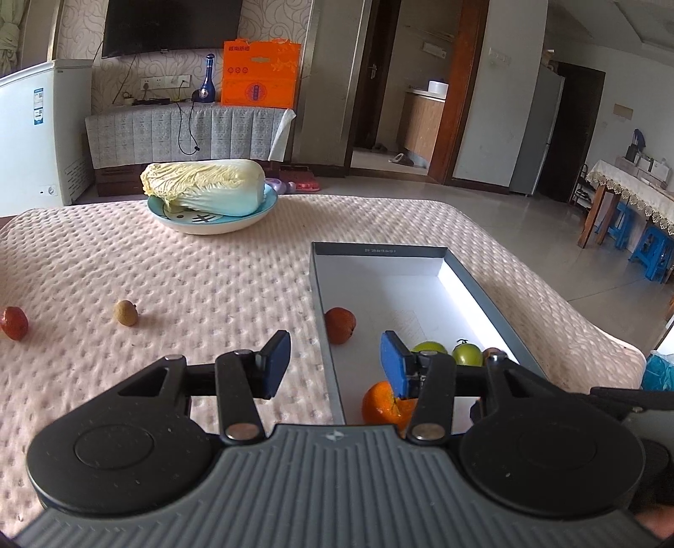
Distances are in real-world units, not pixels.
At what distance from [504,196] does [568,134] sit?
4.434 feet

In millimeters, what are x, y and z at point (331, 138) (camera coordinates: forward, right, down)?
(2080, -34, -881)

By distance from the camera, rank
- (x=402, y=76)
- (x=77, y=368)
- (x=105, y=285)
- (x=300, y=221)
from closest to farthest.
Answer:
(x=77, y=368)
(x=105, y=285)
(x=300, y=221)
(x=402, y=76)

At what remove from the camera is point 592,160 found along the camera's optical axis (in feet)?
9.433

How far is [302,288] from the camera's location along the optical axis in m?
0.337

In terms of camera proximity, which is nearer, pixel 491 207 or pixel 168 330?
pixel 168 330

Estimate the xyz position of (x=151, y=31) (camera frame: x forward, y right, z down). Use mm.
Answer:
(1266, -1126, -1417)

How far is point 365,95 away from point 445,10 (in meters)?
1.552

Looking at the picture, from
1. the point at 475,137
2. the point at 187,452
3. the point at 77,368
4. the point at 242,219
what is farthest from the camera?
the point at 475,137

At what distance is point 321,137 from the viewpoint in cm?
205.4

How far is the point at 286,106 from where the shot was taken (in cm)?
152.8

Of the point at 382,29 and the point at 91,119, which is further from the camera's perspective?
the point at 382,29

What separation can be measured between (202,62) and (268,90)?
0.603m

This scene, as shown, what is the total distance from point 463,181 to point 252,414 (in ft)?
9.633

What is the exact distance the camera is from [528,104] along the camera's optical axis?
2.318m

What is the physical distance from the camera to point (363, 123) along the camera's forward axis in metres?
3.233

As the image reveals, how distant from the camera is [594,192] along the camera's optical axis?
2807mm

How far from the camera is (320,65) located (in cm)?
176.6

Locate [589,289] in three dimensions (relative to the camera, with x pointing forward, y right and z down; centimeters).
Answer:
(149.2, 158.0, 15.6)

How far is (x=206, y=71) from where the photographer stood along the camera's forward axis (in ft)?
4.931

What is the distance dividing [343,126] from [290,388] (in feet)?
6.929

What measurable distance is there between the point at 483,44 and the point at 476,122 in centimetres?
72.4

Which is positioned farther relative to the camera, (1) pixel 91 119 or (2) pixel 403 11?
(2) pixel 403 11
